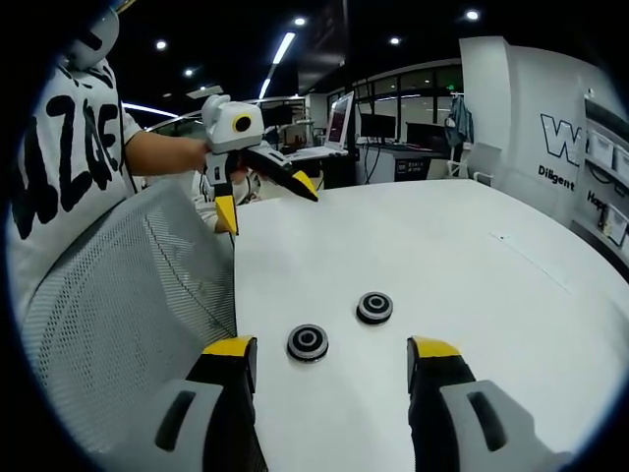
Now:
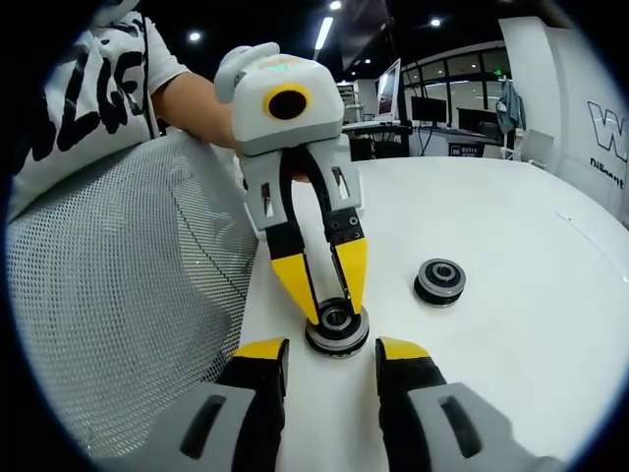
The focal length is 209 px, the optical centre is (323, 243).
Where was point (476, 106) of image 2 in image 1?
[425, 120]
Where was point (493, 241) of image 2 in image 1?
[422, 270]
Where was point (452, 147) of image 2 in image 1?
[399, 162]
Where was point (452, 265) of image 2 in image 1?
[383, 297]
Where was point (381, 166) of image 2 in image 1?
[329, 199]
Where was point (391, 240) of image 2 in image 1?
[338, 275]
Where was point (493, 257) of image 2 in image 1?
[420, 284]
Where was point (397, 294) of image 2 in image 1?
[344, 319]
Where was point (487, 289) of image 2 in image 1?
[412, 310]
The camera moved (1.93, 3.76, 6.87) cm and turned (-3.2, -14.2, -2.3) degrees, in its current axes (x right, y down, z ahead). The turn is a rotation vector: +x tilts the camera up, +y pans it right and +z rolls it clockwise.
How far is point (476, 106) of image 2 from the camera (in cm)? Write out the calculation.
Match in image 1: (425, 120)
Lens distortion: too large to triangulate
Estimated depth: about 222.9 cm
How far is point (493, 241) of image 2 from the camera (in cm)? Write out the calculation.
Match in image 1: (422, 270)
Lens distortion: too large to triangulate
Estimated depth: about 19.6 cm
